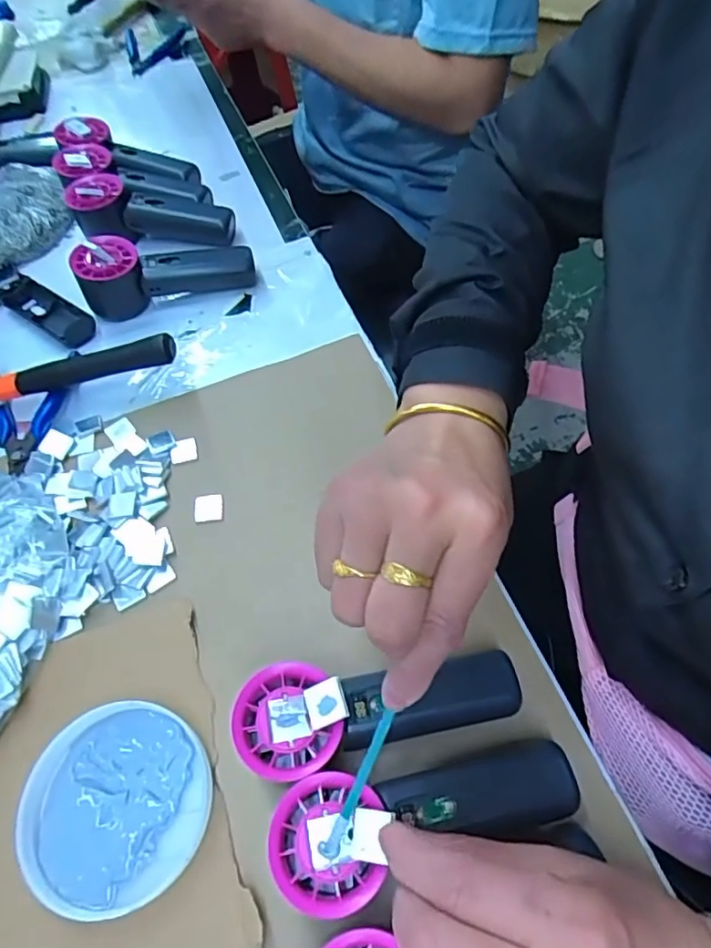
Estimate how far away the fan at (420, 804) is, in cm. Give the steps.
Endpoints: (271, 874), (559, 745)
Real size ≈ 15.5 cm
Size in pixels = sqrt((559 - 271)^2 + (874 - 745)^2) = 316 px
Focal length ≈ 570 px
Depth = focal length * real size / size in pixels = 570 * 15.5 / 316 = 28.0 cm
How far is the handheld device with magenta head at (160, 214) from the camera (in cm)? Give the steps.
Endpoints: (65, 200), (235, 224)
Real size ≈ 17.2 cm
Size in pixels = sqrt((235 - 65)^2 + (224 - 200)^2) = 172 px
Depth = focal length * real size / size in pixels = 570 * 17.2 / 172 = 57.0 cm
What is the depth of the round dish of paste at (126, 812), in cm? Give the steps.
Endpoints: (113, 702), (113, 920)
Real size ≈ 12.1 cm
Size in pixels = 920 - 702 = 218 px
Depth = focal length * real size / size in pixels = 570 * 12.1 / 218 = 31.6 cm
